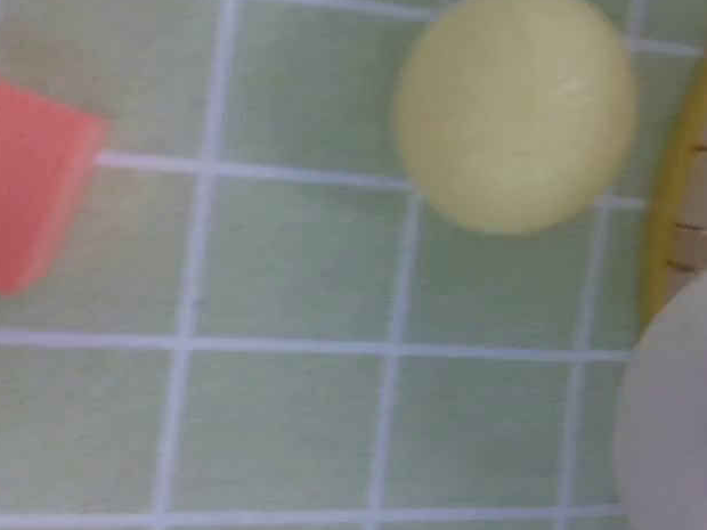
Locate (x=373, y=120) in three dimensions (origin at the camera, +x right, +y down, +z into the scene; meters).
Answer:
(0.004, -0.032, 0.230)

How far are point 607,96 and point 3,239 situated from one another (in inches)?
4.47

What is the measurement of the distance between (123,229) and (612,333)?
11.5 centimetres

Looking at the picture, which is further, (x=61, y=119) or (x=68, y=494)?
(x=68, y=494)

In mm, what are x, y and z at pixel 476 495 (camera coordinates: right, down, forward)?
(29, 55, 248)

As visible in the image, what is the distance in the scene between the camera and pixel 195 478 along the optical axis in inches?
9.39

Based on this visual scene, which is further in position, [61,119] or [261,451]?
[261,451]

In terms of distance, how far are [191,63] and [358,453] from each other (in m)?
0.095

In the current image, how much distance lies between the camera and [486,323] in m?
0.241

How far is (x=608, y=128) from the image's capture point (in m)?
0.201

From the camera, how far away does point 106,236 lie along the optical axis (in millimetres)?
227

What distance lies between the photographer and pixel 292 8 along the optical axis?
8.79 inches

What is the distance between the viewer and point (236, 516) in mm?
241

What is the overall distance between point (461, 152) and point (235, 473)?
90mm

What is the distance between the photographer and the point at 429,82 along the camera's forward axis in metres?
0.209

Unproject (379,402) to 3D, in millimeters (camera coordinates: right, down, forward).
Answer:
(6, 32, 241)

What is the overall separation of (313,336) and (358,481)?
0.036 metres

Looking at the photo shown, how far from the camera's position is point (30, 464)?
233mm

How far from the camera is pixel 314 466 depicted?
0.794 ft

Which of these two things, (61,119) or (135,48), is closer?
(61,119)

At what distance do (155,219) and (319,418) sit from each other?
0.190ft
